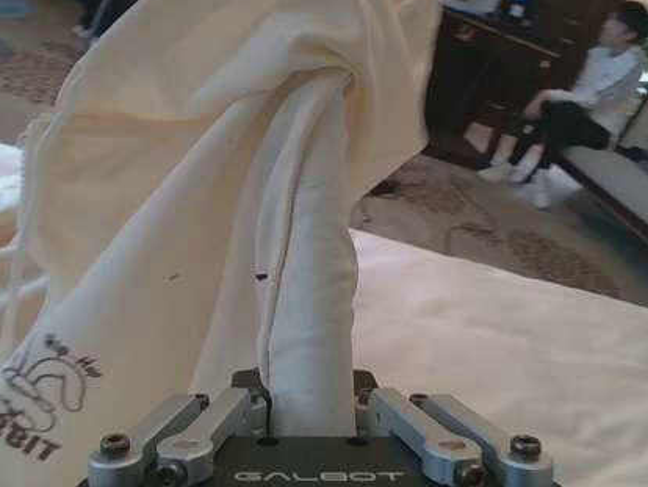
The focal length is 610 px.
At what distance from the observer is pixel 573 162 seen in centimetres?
367.9

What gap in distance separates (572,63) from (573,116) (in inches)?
52.62

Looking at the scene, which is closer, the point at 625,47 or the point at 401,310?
the point at 401,310

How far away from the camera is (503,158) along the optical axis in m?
3.96

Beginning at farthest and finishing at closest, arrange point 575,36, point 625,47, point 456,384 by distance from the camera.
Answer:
point 575,36
point 625,47
point 456,384

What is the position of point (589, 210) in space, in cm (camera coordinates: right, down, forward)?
(165.9, -20.9, 400.8)

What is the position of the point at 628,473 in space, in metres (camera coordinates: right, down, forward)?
(0.313, 0.238, 0.660)

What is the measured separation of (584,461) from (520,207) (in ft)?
9.92

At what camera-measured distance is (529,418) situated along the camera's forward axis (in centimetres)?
66.5

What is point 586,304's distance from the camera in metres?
1.00

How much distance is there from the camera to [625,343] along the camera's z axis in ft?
3.07

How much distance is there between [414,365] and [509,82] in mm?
3522

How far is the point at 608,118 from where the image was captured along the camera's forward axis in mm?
3727

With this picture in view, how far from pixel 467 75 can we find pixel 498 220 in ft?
2.95

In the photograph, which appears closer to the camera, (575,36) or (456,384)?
(456,384)

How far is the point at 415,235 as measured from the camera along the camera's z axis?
8.800 ft

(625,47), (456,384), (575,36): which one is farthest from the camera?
(575,36)

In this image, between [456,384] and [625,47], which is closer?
[456,384]

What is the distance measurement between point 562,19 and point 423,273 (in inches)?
175.17

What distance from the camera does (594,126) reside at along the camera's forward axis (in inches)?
146.04

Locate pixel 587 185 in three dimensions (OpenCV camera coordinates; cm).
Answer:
(146.5, -32.6, 355.9)

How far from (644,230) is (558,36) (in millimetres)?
2125

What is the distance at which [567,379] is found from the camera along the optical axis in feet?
2.53
